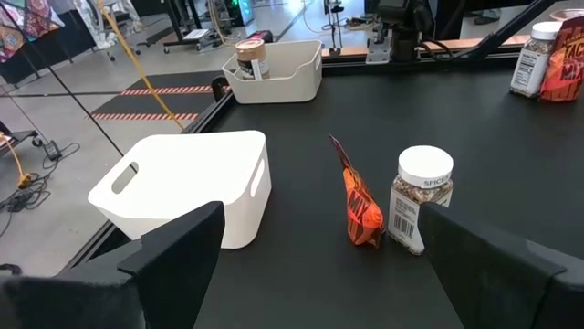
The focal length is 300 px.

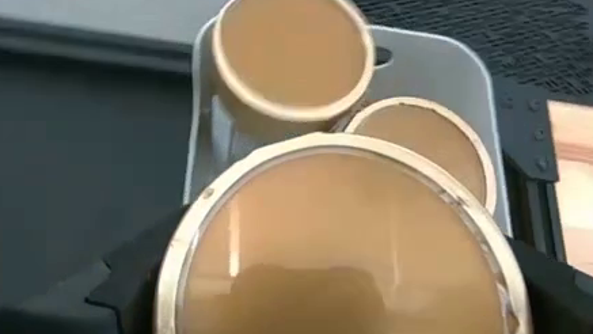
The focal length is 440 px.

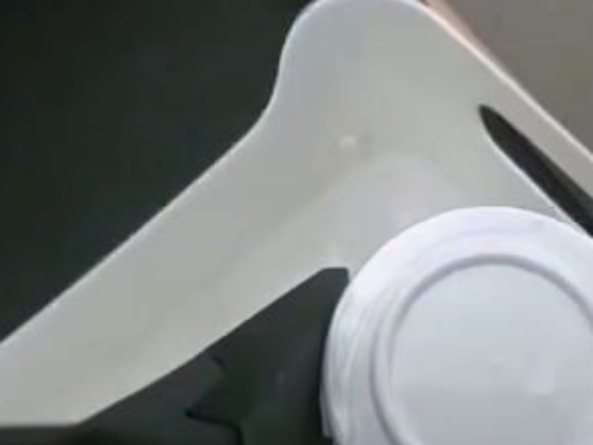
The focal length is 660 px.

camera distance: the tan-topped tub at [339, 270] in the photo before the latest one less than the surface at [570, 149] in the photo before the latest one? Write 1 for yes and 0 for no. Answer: 1
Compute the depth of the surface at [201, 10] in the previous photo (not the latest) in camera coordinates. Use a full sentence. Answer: From where the picture was taken, the surface at [201, 10] in the previous photo (not the latest) is about 4.1 feet away.
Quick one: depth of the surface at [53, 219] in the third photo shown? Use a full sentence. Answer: The z-distance from the camera to the surface at [53, 219] in the third photo shown is 0.8 feet.
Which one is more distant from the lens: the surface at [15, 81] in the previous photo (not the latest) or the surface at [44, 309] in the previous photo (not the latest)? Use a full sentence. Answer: As for the surface at [15, 81] in the previous photo (not the latest) and the surface at [44, 309] in the previous photo (not the latest), the farther away is the surface at [15, 81] in the previous photo (not the latest).
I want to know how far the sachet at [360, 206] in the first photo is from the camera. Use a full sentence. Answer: Measured from the camera, the sachet at [360, 206] in the first photo is 1.0 feet away.
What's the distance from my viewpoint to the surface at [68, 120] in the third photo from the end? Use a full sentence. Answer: The surface at [68, 120] in the third photo from the end sits 9.5 feet from the camera.
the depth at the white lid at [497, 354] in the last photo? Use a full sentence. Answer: The white lid at [497, 354] in the last photo has a depth from the camera of 0.3 feet.
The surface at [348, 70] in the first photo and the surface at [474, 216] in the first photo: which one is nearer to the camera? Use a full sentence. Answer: Checking the surface at [348, 70] in the first photo against the surface at [474, 216] in the first photo, the one with less depth is the surface at [474, 216] in the first photo.
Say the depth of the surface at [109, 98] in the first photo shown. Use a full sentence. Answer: Looking through the camera, the surface at [109, 98] in the first photo shown is about 10.3 feet away.
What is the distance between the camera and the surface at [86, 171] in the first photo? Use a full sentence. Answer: The surface at [86, 171] in the first photo is at a depth of 7.0 feet.
